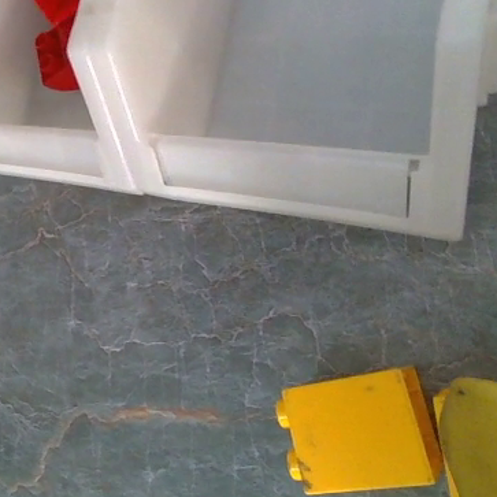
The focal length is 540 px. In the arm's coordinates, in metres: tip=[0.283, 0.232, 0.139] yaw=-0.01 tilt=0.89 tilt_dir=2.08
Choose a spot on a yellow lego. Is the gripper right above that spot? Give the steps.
Yellow lego: pixel (362, 430)
Spot straight below the gripper: (325, 385)
Offset right in the image ≈ 0.010 m
Offset up in the image ≈ -0.013 m
Image right, in the arm's axes = (cos(yaw), sin(yaw)) = (cos(-0.01), sin(-0.01)) = (1.000, -0.010)
Image up, in the arm's axes = (-sin(yaw), cos(yaw)) = (0.010, 1.000)
Move = offset right · image right + offset up · image up = 0.010 · (1.000, -0.010) + (-0.013) · (0.010, 1.000) = (0.010, -0.013) m
Goal = tip + move = (0.283, 0.232) + (0.010, -0.013) = (0.293, 0.219) m
Distance to move = √(0.010² + (-0.013)²) = 0.016 m
Lined up (within 0.02 m)? 0.016 < 0.02, so yes
